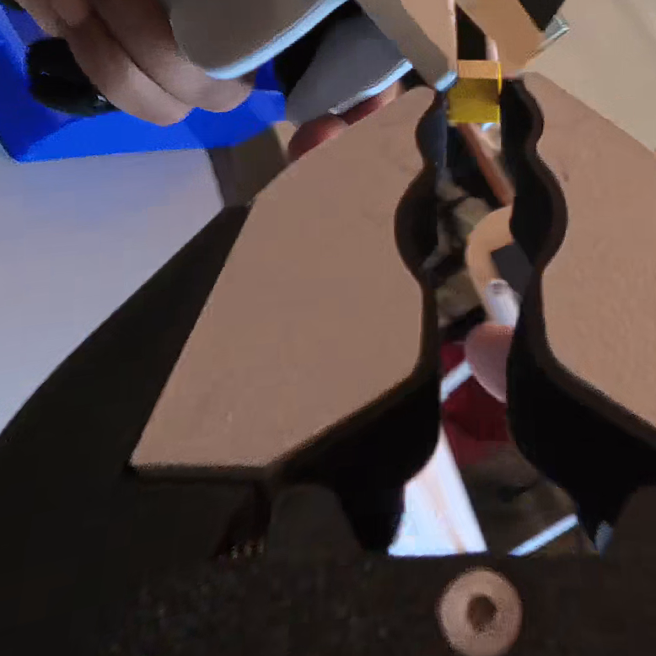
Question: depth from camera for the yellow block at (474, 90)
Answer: 12.8 cm.

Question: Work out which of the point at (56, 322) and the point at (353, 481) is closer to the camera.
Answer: The point at (353, 481).

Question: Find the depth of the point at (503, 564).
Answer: 5.7 cm.

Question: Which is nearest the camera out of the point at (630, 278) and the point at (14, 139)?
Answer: The point at (630, 278).

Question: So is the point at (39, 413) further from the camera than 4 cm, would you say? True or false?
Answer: True.

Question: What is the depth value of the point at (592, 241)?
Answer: 8.3 cm.

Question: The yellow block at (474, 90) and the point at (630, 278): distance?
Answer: 6.5 cm.

